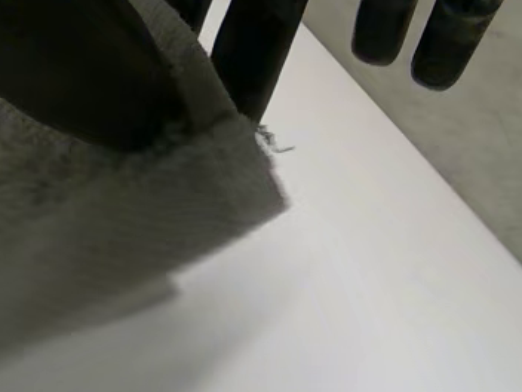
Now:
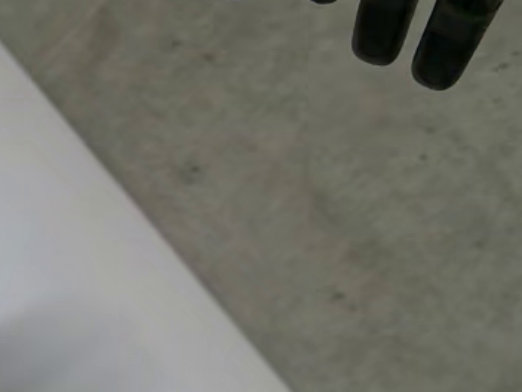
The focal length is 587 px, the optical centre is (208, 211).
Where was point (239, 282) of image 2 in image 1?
[482, 175]
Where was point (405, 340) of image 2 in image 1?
out of view
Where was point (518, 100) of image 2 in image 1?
out of view
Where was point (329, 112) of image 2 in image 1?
out of view
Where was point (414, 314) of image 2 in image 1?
out of view
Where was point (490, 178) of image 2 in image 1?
out of view
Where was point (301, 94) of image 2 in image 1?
out of view
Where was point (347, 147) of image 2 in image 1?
out of view
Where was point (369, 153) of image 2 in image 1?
out of view
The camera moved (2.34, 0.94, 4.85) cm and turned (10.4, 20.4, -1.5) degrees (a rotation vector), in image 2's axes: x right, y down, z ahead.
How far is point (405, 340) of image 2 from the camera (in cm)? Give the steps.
Match in image 1: out of view, so can't triangulate
Estimated depth ≈ 59.4 cm
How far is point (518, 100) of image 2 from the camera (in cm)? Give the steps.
Match in image 1: out of view, so can't triangulate
Estimated depth ≈ 53.8 cm
